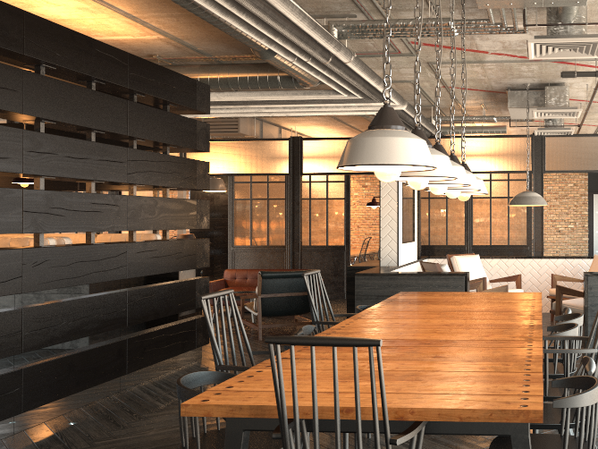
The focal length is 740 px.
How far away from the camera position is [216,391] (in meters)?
2.68

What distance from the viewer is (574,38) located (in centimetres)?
523

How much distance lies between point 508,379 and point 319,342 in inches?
32.3

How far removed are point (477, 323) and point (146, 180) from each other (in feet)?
11.9

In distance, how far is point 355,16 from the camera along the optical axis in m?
6.28

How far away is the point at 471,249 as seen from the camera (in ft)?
41.3

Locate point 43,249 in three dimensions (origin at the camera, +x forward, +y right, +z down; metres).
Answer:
(5.56, -1.66, 0.16)

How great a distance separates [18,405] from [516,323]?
3.27m

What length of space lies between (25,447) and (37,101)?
222cm

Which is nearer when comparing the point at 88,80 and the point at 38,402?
the point at 38,402

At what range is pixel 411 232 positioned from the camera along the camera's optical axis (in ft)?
32.1

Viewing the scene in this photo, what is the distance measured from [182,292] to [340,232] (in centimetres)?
621

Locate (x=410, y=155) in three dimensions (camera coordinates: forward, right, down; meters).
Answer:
(2.54, 0.38, -0.24)

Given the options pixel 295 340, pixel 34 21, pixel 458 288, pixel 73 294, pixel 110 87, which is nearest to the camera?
pixel 295 340

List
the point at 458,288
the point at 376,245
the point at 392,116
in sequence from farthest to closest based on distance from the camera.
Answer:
the point at 376,245 > the point at 458,288 > the point at 392,116

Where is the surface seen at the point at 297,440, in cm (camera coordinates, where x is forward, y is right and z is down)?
(229, 0, 64)

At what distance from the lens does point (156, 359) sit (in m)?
6.97

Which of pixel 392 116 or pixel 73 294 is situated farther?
pixel 73 294

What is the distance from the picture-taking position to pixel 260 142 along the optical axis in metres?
12.7

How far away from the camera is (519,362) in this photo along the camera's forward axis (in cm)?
290

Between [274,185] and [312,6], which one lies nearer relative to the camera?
[312,6]

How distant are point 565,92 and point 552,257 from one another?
2736 millimetres

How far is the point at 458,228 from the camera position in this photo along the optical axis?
1268 centimetres
